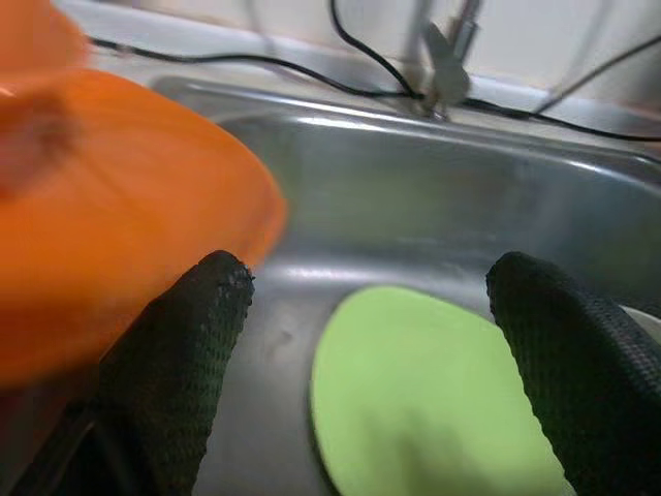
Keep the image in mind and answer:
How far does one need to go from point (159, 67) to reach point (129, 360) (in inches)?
14.68

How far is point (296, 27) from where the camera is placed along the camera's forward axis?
0.41m

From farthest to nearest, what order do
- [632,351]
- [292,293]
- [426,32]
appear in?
[292,293] → [426,32] → [632,351]

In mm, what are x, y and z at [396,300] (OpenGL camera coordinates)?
(64, -53, -427)

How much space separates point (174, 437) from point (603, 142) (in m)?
0.58

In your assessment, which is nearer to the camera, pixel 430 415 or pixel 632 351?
pixel 632 351

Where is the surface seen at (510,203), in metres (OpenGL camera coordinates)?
(0.191, 0.048, -0.450)

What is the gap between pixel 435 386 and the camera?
362 millimetres

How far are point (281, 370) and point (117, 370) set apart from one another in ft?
1.02

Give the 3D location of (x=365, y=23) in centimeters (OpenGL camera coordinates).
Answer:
(3.2, 22.6, -41.9)

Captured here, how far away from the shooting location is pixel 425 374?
0.37 meters

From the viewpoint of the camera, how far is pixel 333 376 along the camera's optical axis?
343 mm

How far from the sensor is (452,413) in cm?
34.6

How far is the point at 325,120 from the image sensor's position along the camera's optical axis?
36.7cm

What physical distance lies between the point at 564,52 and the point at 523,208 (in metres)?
0.19

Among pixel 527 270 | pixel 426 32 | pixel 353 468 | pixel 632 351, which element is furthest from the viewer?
pixel 426 32

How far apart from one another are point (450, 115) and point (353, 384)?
29.4cm

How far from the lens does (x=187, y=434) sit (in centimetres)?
6.6

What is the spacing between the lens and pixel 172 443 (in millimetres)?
63

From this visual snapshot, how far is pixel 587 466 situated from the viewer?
6.7 cm

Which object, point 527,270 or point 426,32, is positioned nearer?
point 527,270

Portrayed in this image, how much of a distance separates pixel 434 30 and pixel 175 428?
1.210ft

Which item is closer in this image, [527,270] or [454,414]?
[527,270]
